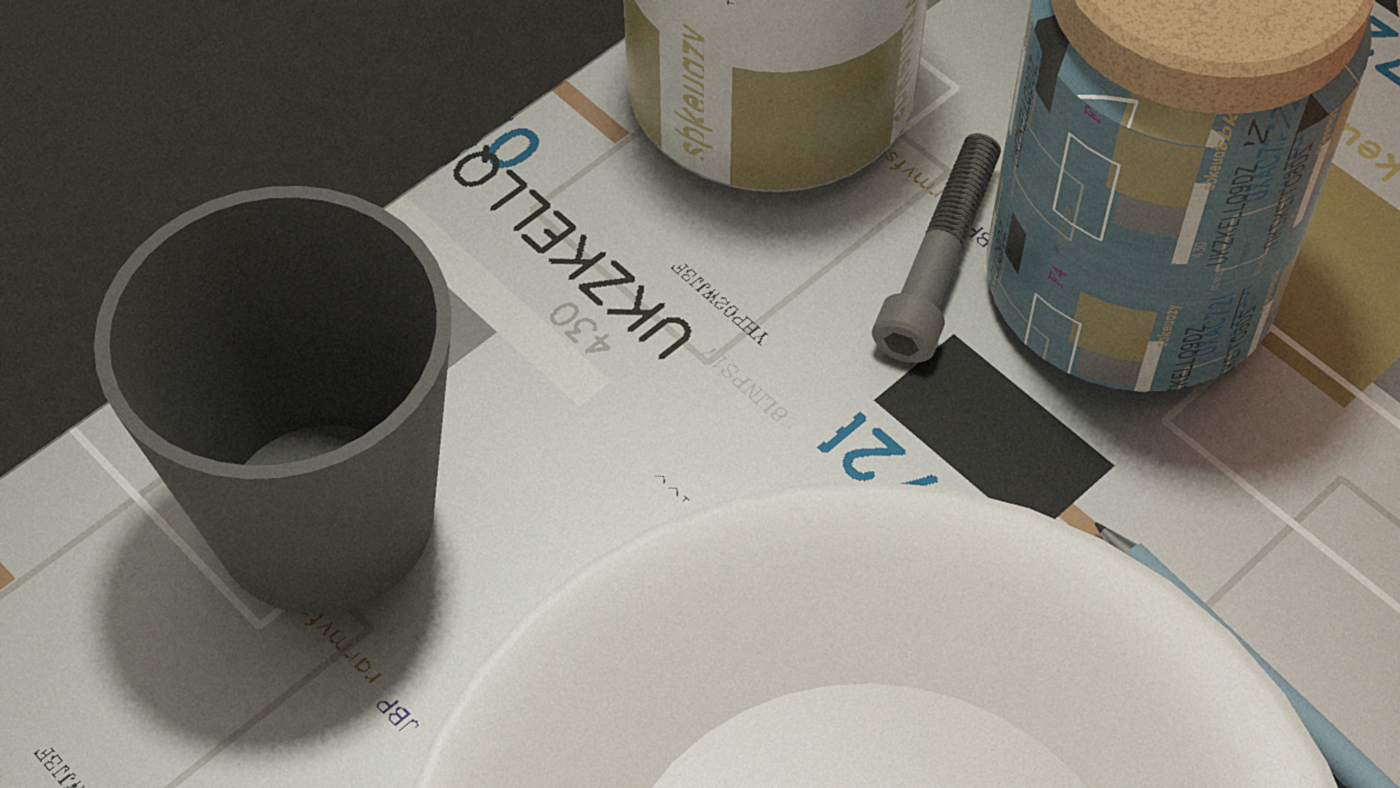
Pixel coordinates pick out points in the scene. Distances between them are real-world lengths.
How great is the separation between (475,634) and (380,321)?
0.236 feet

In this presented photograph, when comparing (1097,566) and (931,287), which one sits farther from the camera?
(931,287)

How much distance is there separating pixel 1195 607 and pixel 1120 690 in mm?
24

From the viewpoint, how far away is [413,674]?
1.669ft

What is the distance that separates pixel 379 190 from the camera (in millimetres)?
1101

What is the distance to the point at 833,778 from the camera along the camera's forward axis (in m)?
0.491

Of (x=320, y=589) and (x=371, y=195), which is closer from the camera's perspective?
(x=320, y=589)

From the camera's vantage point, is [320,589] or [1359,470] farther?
[1359,470]

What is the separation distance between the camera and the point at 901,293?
1.793 ft

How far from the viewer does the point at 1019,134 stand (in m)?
0.509

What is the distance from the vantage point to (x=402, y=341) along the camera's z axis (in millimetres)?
503

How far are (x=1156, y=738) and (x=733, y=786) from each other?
0.089m

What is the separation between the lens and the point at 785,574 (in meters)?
0.507

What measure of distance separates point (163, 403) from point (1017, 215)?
192 mm

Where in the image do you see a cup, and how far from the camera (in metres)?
(287, 379), 0.525 metres

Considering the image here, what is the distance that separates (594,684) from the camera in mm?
493

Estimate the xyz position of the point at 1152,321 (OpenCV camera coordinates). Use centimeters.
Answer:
(10.1, -1.6, 51.8)

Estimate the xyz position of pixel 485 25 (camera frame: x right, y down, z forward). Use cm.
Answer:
(-9.9, -17.0, 107.8)
